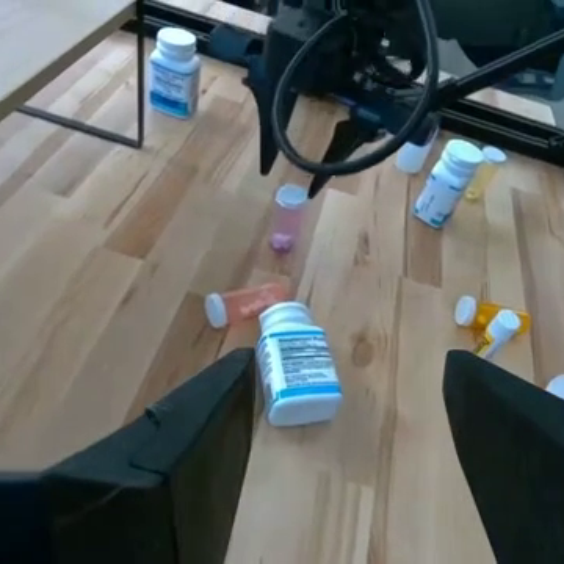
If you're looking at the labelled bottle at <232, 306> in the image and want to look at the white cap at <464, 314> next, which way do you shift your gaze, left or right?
Right.
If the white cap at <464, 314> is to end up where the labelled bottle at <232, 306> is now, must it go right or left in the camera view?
Left.
